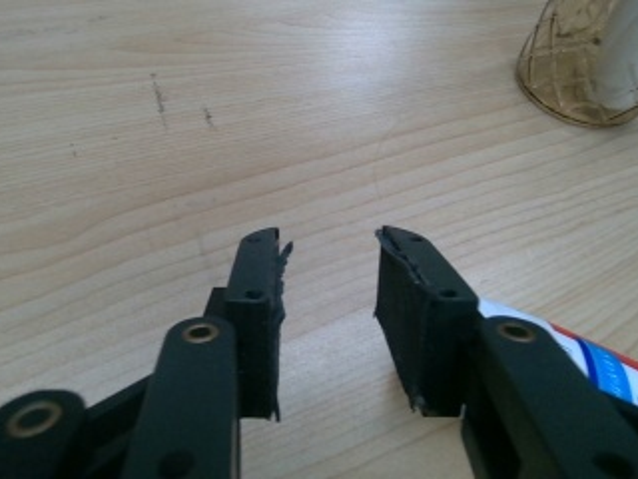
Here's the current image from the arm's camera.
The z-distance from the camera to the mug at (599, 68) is 227mm.
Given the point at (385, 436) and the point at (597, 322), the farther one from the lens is the point at (597, 322).
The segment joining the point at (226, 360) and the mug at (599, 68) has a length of 246mm.
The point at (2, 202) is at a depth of 170mm.
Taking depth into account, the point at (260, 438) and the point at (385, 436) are 42mm apart.
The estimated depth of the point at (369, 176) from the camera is 204mm.
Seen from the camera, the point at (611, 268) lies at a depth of 197mm.
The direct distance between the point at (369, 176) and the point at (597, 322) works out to 110mm.
